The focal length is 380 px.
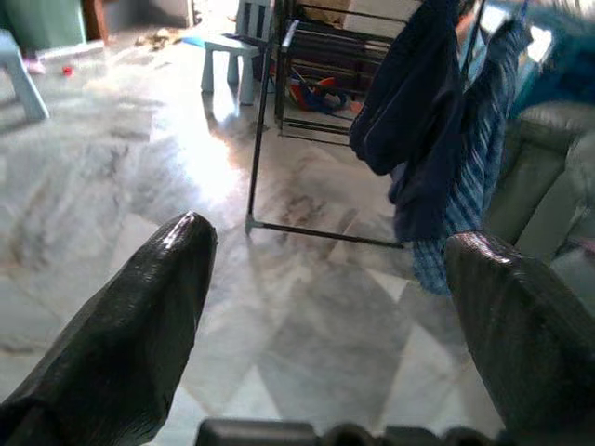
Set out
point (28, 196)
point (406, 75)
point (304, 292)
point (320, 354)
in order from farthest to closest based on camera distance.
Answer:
point (28, 196)
point (304, 292)
point (320, 354)
point (406, 75)

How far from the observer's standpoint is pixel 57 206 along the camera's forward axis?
3.927 ft

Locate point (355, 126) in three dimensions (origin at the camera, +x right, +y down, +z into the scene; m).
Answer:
(0.099, -0.156, 0.636)

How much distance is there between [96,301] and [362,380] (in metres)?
0.91

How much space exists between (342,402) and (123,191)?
971 millimetres

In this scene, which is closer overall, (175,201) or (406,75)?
(406,75)

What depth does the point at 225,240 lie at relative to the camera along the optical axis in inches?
46.10

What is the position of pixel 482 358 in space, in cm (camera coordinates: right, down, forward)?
(4.2, 3.1, 8.5)

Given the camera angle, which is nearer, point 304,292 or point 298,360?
point 298,360

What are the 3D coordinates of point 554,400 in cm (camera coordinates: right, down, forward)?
(4.4, 3.1, 6.4)

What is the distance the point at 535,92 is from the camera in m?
0.95

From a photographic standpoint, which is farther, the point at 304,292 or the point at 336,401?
the point at 304,292

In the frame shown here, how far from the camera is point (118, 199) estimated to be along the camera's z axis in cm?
126.3

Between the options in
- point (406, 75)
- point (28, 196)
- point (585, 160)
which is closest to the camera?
point (406, 75)

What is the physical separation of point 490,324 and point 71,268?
1.14 meters

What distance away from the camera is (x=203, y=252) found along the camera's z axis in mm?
90

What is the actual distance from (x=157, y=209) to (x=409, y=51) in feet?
3.19

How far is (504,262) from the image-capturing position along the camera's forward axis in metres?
0.08

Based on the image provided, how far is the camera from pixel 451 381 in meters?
0.91

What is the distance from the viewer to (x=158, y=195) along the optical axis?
130.2 centimetres

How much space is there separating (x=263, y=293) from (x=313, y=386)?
283mm

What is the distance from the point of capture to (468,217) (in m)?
0.58

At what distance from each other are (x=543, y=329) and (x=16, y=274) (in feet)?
3.94
